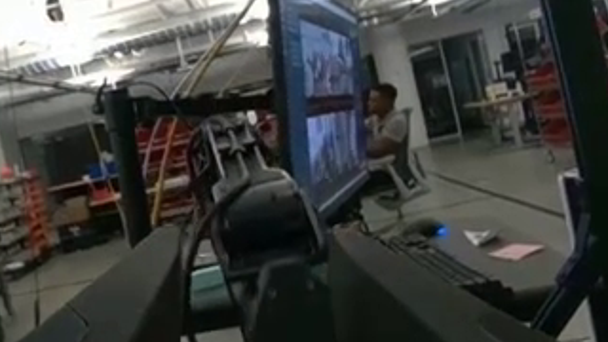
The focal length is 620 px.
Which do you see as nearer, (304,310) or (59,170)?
(304,310)

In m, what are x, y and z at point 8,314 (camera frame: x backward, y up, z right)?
(-4.404, -1.096, -2.229)

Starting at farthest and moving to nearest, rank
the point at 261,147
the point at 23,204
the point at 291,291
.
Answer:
the point at 23,204, the point at 261,147, the point at 291,291

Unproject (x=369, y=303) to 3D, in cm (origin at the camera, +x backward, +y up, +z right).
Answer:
(-8.8, -1.8, 0.9)

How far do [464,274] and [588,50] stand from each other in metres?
0.53

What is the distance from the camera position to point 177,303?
9.0 centimetres

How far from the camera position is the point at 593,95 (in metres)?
0.65

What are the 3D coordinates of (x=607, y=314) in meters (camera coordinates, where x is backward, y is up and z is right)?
(-0.683, -0.144, 0.301)

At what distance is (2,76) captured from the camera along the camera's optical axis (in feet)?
16.48

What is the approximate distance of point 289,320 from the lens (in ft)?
1.23

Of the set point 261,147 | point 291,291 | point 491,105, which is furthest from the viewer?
point 491,105

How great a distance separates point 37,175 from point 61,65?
1039mm

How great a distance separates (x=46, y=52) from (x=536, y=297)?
5.09 metres

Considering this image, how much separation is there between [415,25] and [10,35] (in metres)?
3.68

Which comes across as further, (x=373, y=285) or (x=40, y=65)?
(x=40, y=65)

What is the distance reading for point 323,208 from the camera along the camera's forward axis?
43.23 inches

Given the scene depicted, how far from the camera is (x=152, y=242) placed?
0.314ft

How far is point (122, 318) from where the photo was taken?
0.07m

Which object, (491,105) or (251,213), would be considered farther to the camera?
(491,105)

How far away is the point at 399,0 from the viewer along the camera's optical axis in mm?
5835

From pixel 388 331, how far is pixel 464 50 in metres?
6.16

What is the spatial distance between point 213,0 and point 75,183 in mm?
2140

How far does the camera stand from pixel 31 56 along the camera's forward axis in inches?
203.50
